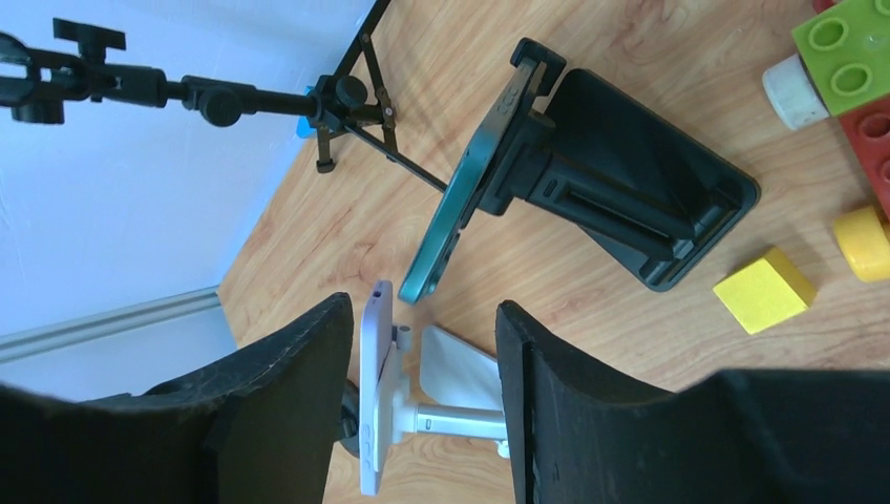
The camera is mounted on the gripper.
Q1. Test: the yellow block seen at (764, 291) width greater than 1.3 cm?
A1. yes

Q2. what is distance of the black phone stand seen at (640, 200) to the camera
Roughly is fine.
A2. ~20 cm

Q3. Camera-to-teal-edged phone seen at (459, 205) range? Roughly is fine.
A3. ~15 cm

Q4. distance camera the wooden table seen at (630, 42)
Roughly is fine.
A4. ~23 cm

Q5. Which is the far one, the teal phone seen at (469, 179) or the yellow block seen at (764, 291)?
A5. the yellow block

